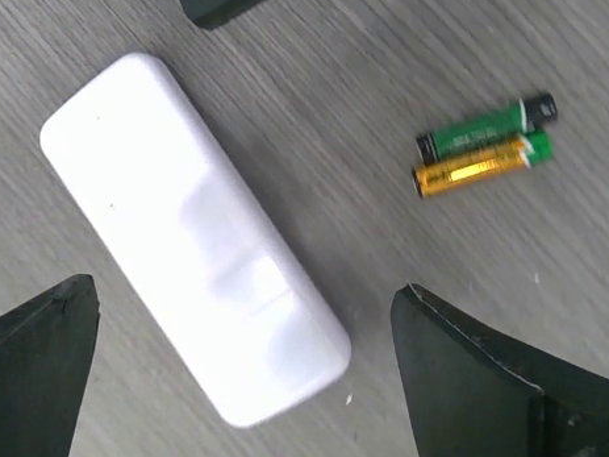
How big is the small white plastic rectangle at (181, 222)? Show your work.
Actual size ≈ 13.3 cm
Edge pixels: (87, 84), (301, 400)
Size in the image = √((301 - 87)² + (400 - 84)²) = 382 px
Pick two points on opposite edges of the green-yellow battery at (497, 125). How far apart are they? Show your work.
Actual size ≈ 4.3 cm
Edge pixels: (419, 152), (555, 106)
Size in the image = √((555 - 419)² + (152 - 106)²) = 144 px
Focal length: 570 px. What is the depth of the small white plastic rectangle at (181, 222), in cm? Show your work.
Depth = focal length · actual size / size in the image = 570 · 13.3 / 382 = 19.8 cm
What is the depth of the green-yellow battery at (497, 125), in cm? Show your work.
Depth = focal length · actual size / size in the image = 570 · 4.3 / 144 = 17.0 cm
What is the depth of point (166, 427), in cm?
23.0
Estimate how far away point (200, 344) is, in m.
0.203
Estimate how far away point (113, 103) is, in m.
0.197
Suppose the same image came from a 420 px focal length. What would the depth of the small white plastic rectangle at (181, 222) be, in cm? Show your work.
Depth = focal length · actual size / size in the image = 420 · 13.3 / 382 = 14.6 cm
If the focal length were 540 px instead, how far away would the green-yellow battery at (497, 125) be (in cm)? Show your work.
Depth = focal length · actual size / size in the image = 540 · 4.3 / 144 = 16.1 cm
